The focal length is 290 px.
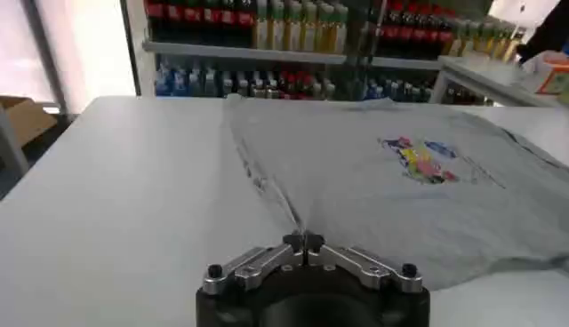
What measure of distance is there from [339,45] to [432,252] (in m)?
1.236

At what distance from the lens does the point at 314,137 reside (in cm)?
50.6

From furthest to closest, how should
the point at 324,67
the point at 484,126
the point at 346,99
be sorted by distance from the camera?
the point at 324,67, the point at 346,99, the point at 484,126

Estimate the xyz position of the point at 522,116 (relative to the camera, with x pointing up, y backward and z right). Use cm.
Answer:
(12.5, -72.0, 58.7)

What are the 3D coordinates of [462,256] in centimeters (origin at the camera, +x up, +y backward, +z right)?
(-9.3, -30.4, 18.5)

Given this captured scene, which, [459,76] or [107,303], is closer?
[107,303]

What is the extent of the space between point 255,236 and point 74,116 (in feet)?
6.839

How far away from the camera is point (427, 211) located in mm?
364

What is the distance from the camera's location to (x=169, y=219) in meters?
0.314

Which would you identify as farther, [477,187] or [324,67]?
[324,67]

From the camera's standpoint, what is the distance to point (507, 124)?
66.1 centimetres

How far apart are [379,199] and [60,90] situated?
2084 millimetres

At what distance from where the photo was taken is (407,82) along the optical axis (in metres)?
1.610

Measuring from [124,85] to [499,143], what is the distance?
1965 millimetres

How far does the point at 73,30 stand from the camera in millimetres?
1627

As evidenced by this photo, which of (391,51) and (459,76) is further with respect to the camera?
(391,51)

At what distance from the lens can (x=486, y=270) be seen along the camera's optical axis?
0.298 m

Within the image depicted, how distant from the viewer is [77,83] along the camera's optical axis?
1.777 m

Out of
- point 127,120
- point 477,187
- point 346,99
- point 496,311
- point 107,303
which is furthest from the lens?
point 346,99

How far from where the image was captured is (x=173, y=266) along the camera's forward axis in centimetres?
26.6

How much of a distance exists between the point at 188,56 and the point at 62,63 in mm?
877

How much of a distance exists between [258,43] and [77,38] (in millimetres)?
1141

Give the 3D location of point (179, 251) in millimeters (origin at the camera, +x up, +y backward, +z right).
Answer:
(-81, -279, -101)
